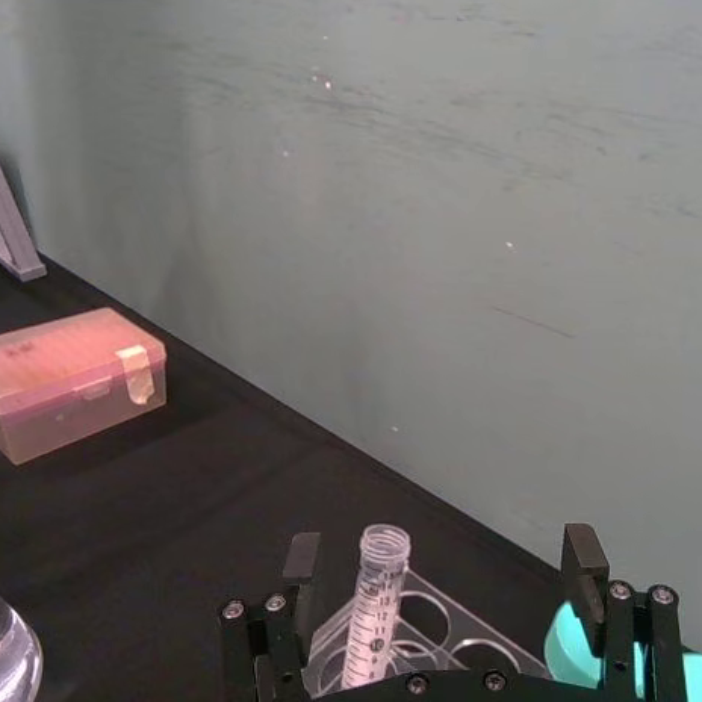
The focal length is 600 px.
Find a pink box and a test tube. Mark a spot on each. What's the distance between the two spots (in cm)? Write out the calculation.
Pink box: at (47, 385), depth: about 38.8 cm
Test tube: at (386, 546), depth: about 22.1 cm
Gap across the image: about 23.6 cm
Depth gap = 38.8 - 22.1 = 16.7 cm
Total distance = sqrt(gap across the image^2 + depth gap^2) = sqrt(23.6^2 + 16.7^2) = 28.9 cm
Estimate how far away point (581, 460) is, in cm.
74.9
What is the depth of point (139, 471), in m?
0.405
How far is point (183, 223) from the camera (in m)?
1.082
